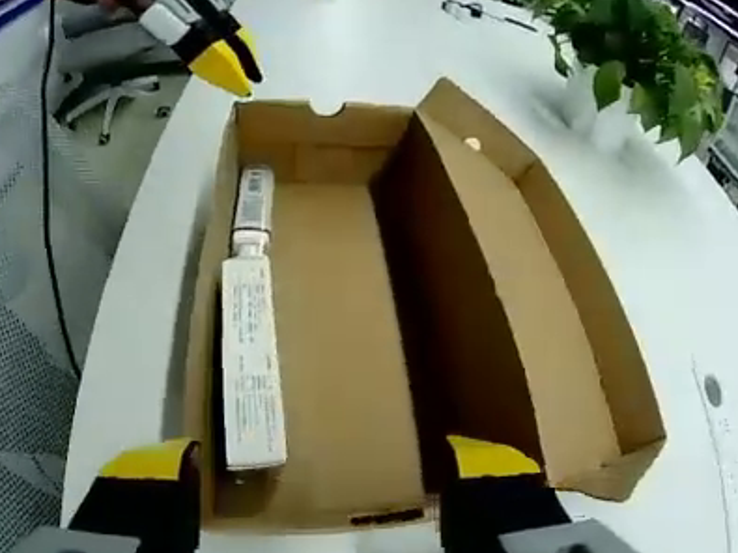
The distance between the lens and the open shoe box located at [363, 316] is 11 inches.
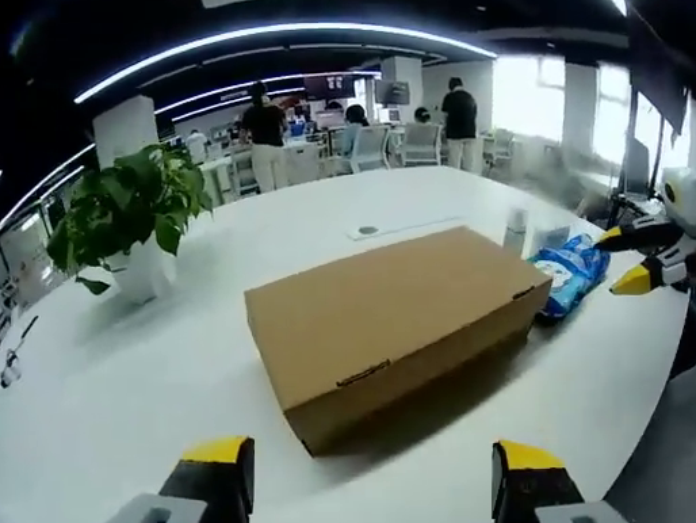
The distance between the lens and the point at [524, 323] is 10 inches.
